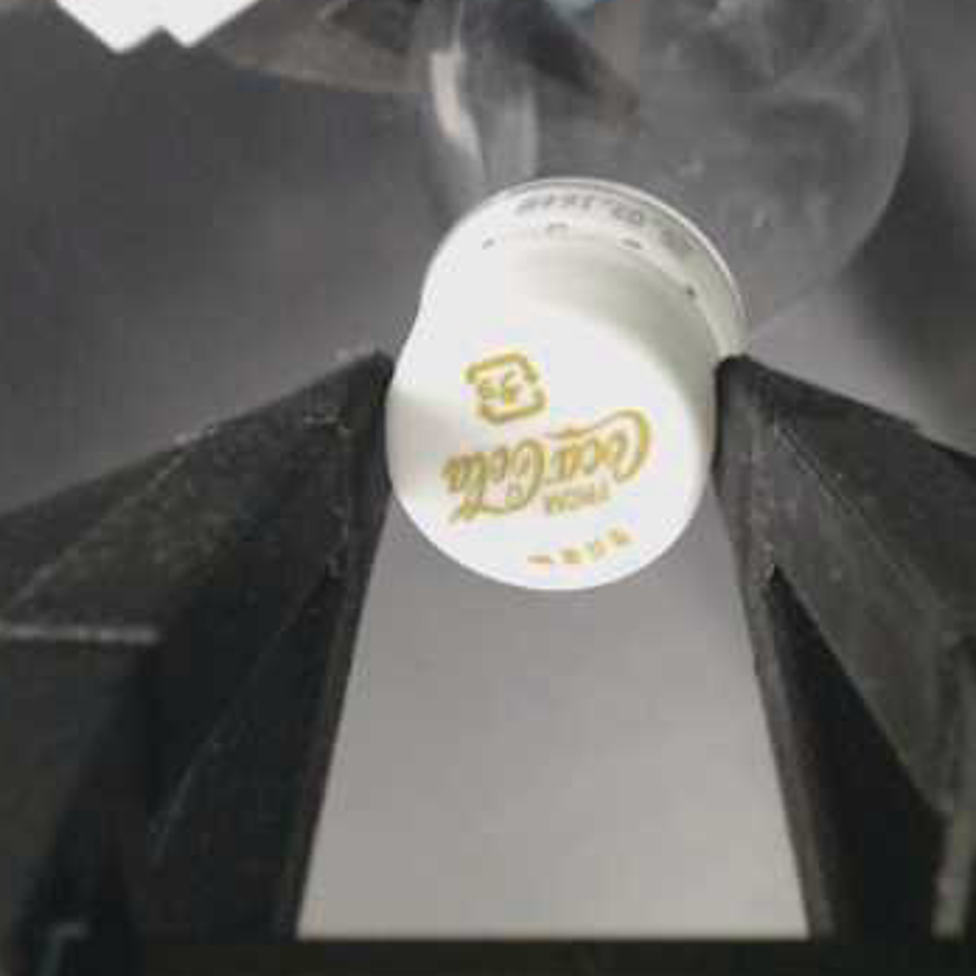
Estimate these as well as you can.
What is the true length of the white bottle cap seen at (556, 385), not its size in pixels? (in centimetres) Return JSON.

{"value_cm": 4.0}

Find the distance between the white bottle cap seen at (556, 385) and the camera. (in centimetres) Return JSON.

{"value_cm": 15.9}

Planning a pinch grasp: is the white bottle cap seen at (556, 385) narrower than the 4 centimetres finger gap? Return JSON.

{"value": true}

